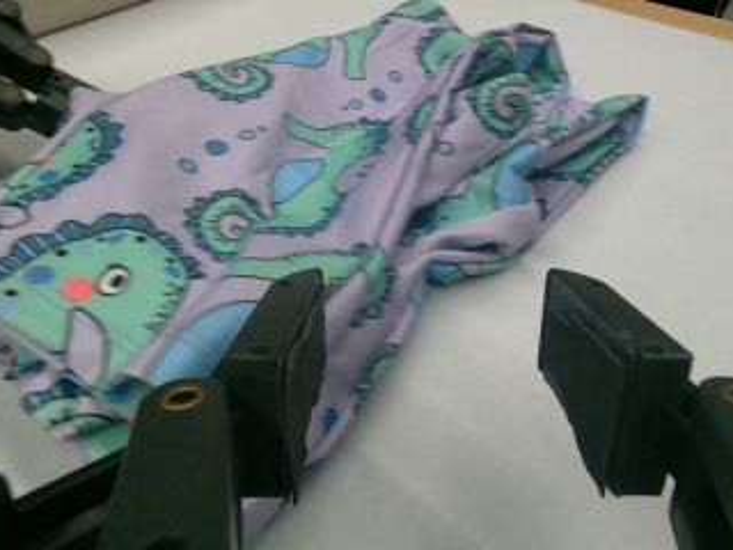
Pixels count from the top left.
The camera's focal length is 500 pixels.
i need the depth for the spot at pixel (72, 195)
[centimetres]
17.6 centimetres
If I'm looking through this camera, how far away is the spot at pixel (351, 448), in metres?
0.149 metres
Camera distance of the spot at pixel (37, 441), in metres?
0.156 metres
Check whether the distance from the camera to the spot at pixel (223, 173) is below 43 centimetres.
yes
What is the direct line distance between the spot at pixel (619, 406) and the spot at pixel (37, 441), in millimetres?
164 millimetres
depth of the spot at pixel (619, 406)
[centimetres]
7.1 centimetres
